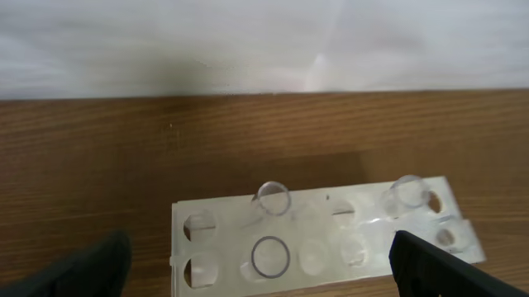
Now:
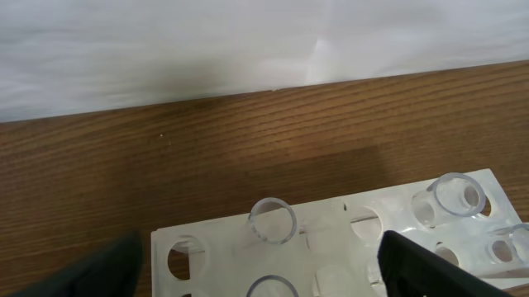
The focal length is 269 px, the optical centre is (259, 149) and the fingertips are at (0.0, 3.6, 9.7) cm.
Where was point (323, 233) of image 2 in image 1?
[308, 216]
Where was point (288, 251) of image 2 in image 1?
[281, 225]
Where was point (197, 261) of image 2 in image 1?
[199, 235]
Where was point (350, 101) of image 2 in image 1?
[341, 111]
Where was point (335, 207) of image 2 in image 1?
[320, 196]
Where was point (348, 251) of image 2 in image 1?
[326, 230]
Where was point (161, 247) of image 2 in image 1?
[180, 215]
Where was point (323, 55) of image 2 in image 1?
[321, 68]
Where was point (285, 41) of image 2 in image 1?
[288, 53]
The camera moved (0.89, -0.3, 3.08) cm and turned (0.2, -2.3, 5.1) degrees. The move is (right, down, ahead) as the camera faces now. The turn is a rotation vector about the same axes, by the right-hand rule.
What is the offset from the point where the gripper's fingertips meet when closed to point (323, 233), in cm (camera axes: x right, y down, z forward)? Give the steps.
In image 1: (308, 216)
Lens distortion: small
With the camera's turn undone = (308, 216) rotated by (-0.2, 2.3, -5.1) degrees = (325, 212)
Parallax in y = 212 − 233 = -21 px
Pixels from centre = 212 − 149 = 63 px
Depth = (focal length × move down − pixels from centre × move ahead) ÷ parallax = (269 × (-0.3) − 63 × 3.08) ÷ (-21) = (-80.7 − 194.04) ÷ (-21) = -274.74 ÷ (-21) = 13.1 cm
Right of the camera = (x − centre x) × depth ÷ focal length = (323 − 259) × 13.1 ÷ 269 = 3.1 cm
Down from the camera = (y − centre y) × depth ÷ focal length = (233 − 149) × 13.1 ÷ 269 = 4.1 cm
Offset = (right, down, depth) − fingertips = (3.1, 4.1, 13.1) − (0.0, 3.6, 9.7) = (3.1, 0.5, 3.4) cm
Is that point where the fingertips would close? no
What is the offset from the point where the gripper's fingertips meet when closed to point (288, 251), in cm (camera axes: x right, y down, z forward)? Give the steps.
In image 1: (281, 225)
Lens distortion: small
With the camera's turn undone = (281, 225) rotated by (-0.2, 2.3, -5.1) degrees = (299, 224)
Parallax in y = 224 − 251 = -27 px
Pixels from centre = 224 − 149 = 75 px
Depth = (focal length × move down − pixels from centre × move ahead) ÷ parallax = (269 × (-0.3) − 75 × 3.08) ÷ (-27) = (-80.7 − 231) ÷ (-27) = -311.7 ÷ (-27) = 11.5 cm
Right of the camera = (x − centre x) × depth ÷ focal length = (288 − 259) × 11.5 ÷ 269 = 1.2 cm
Down from the camera = (y − centre y) × depth ÷ focal length = (251 − 149) × 11.5 ÷ 269 = 4.4 cm
Offset = (right, down, depth) − fingertips = (1.2, 4.4, 11.5) − (0.0, 3.6, 9.7) = (1.2, 0.8, 1.8) cm
Is that point where the fingertips would close? maybe
